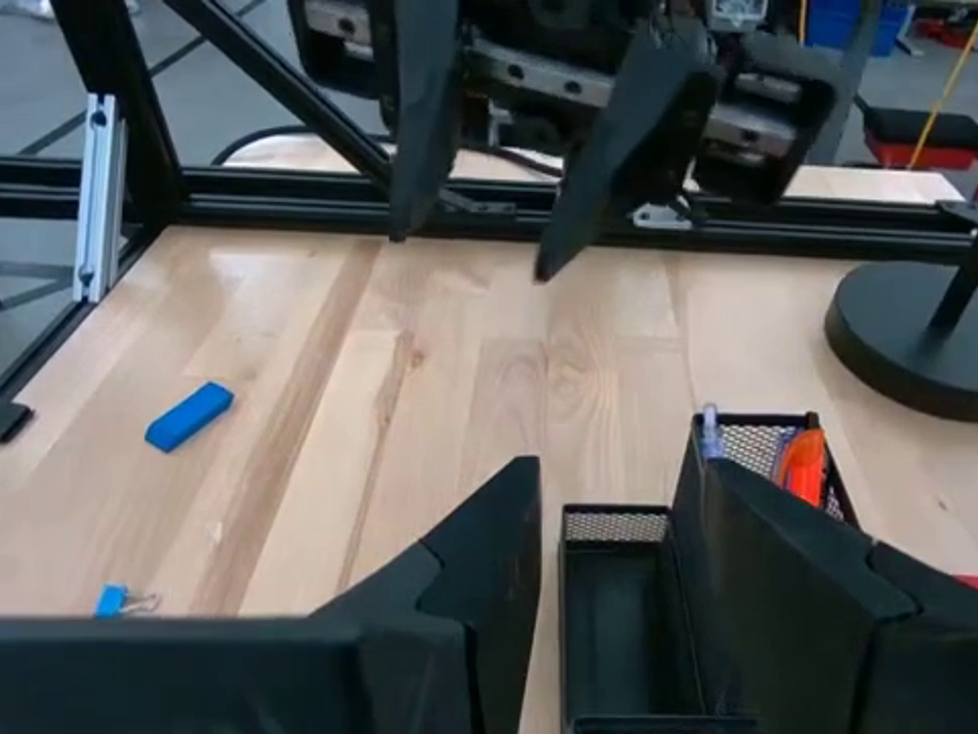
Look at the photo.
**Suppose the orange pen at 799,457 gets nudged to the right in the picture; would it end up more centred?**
No

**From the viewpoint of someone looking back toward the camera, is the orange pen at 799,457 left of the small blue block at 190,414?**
Yes

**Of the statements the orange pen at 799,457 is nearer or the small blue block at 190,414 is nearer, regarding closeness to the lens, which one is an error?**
The small blue block is nearer

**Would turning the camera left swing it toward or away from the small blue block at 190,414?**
Toward

